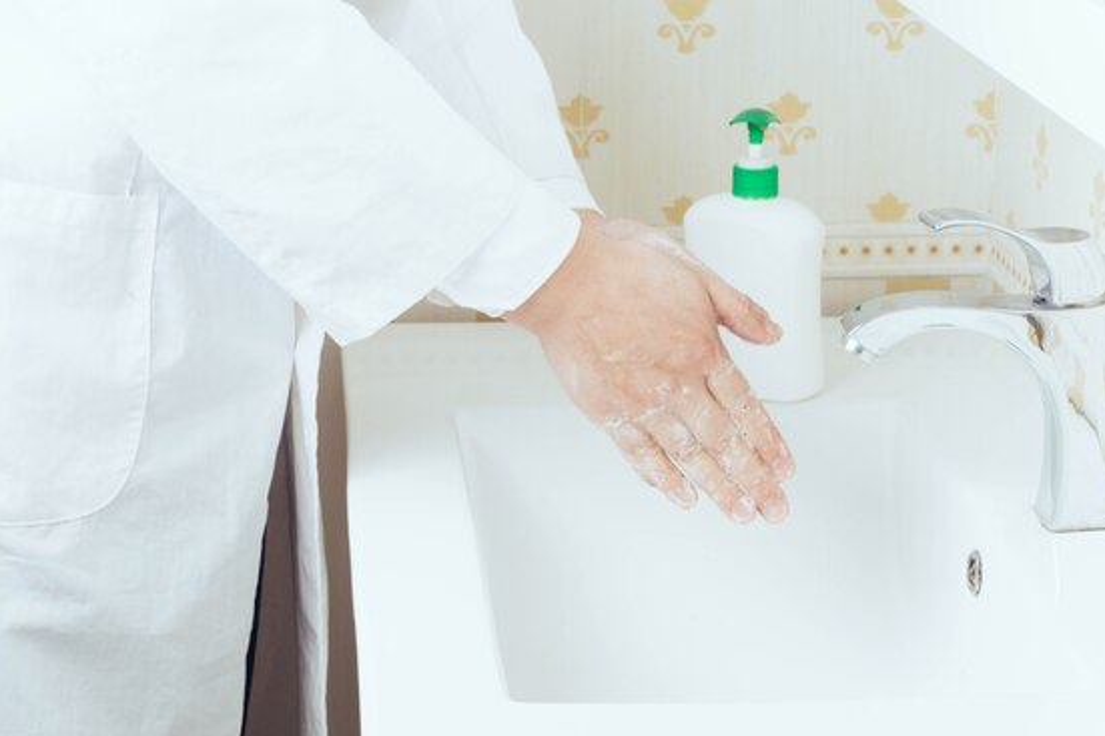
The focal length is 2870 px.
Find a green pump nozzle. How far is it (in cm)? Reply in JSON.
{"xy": [757, 161], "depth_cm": 196.5}
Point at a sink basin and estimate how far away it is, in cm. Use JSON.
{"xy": [753, 580], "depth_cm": 197.4}
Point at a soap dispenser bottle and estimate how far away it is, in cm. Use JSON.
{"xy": [767, 267], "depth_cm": 196.0}
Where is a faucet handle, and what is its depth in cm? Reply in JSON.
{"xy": [1045, 255], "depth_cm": 167.6}
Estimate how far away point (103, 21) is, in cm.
166.5
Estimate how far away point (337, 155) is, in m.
1.662
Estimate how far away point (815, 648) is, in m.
1.942
